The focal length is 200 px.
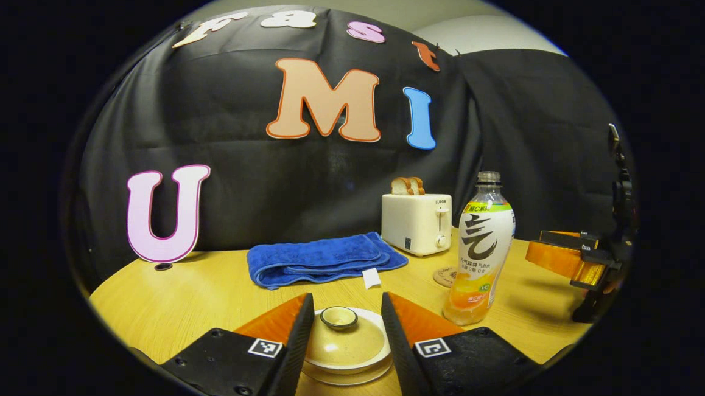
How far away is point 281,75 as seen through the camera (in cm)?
44.6

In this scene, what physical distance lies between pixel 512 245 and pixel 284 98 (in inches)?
33.24

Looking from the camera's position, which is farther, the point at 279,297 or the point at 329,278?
the point at 329,278

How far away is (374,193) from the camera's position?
0.657 meters

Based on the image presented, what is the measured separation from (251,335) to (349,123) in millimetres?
606

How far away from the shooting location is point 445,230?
0.463 m

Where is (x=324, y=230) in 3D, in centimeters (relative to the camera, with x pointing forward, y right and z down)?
(60.9, -8.9, 11.7)

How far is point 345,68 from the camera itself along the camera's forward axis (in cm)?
52.6

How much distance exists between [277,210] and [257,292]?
0.310 meters

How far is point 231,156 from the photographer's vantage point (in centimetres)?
45.6

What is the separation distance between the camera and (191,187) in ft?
1.336

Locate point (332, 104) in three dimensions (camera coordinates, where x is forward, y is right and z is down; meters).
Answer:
(0.522, -0.057, -0.321)

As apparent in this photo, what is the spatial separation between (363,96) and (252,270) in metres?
0.635

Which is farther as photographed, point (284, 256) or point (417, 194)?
point (417, 194)

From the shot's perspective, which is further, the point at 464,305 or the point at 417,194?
the point at 417,194

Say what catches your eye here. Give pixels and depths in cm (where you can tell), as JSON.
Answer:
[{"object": "uncapped water bottle", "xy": [480, 254]}, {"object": "saucer", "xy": [349, 376]}, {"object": "folded blue towel", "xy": [324, 266], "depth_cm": 36.1}]

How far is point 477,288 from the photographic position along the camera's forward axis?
0.157 meters

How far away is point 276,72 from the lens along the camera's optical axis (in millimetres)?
440
